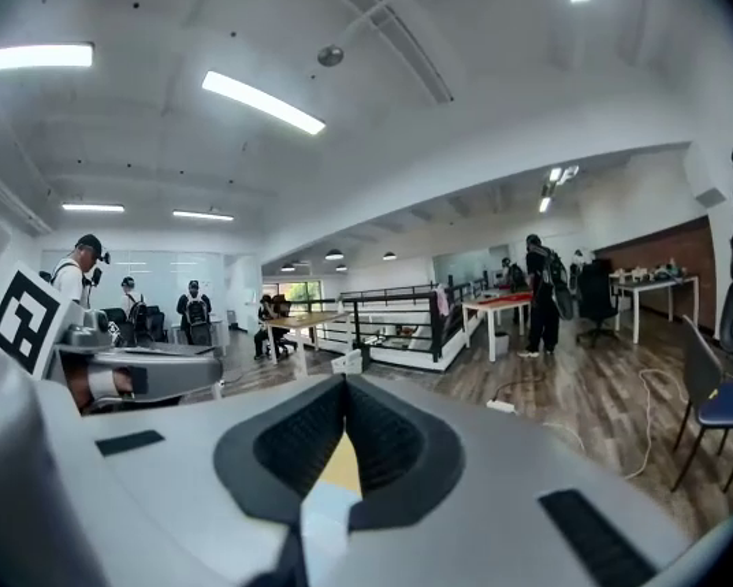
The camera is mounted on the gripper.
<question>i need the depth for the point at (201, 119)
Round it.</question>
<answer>186 cm</answer>
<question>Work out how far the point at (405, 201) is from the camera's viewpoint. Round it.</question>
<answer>264 cm</answer>
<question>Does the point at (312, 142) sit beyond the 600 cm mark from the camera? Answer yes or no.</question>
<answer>No</answer>
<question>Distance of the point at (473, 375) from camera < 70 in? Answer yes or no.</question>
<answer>No</answer>
